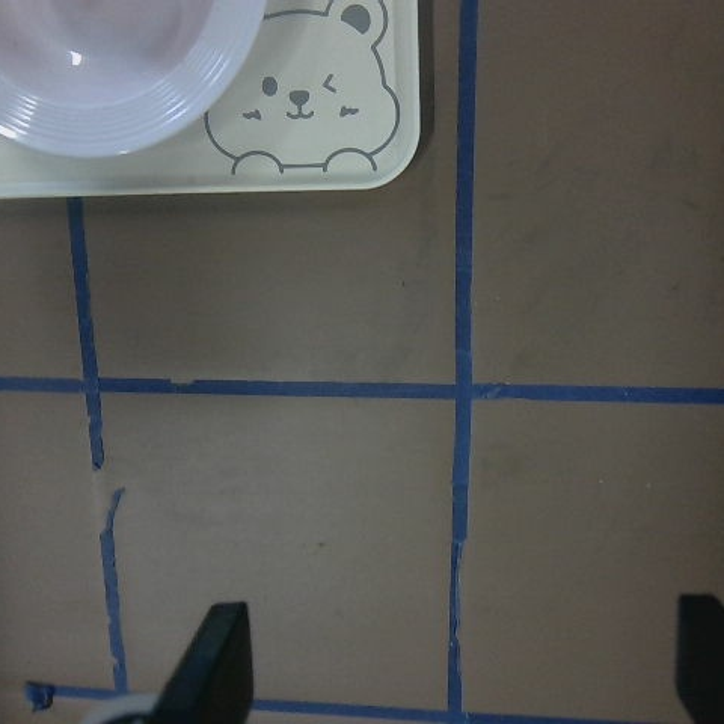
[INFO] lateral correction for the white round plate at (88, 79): left
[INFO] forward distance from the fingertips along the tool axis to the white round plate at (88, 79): 10.9 inches
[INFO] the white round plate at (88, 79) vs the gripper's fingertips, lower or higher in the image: higher
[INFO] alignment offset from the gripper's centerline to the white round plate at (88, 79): 8.0 inches to the left, then 8.0 inches up
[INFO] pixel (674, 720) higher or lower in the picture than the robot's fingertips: lower
